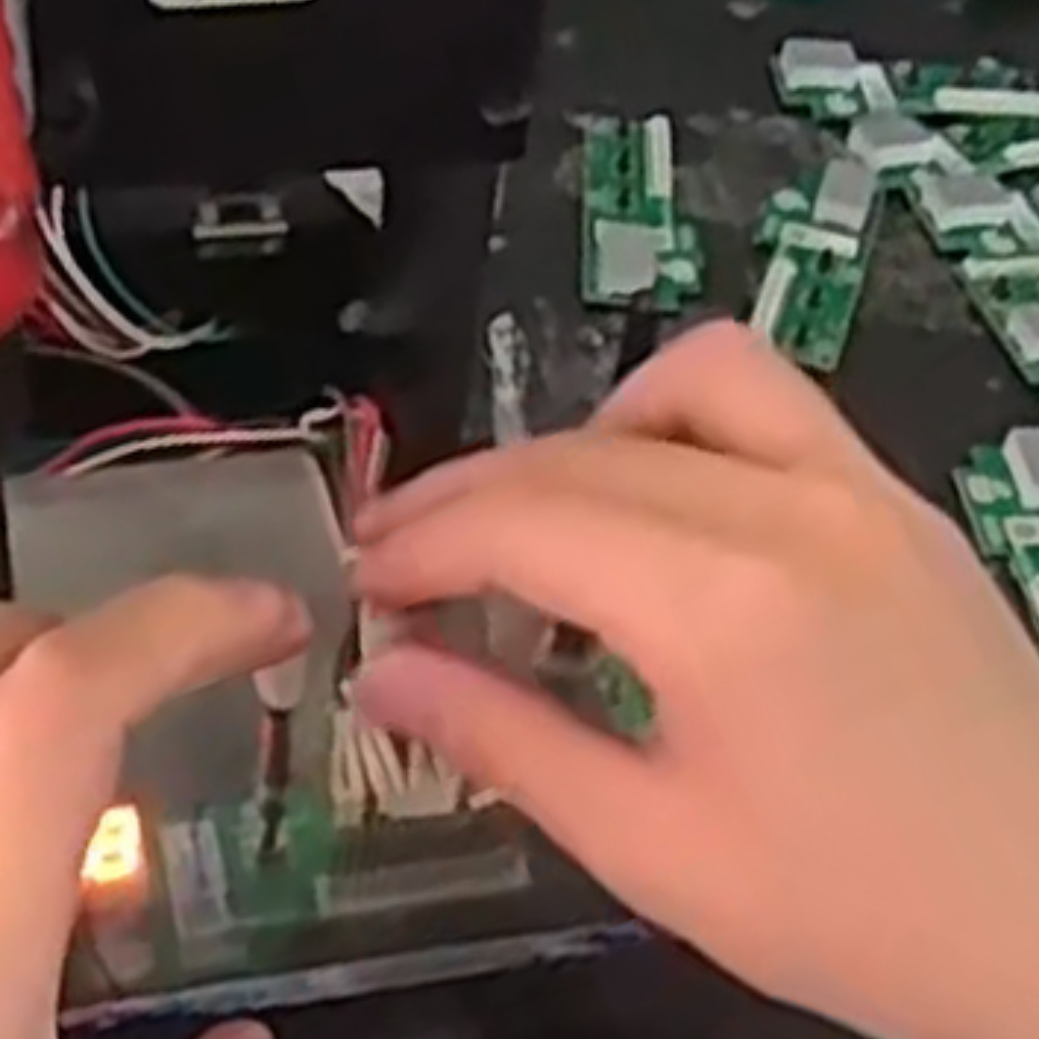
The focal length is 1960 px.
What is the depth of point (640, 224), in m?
0.653
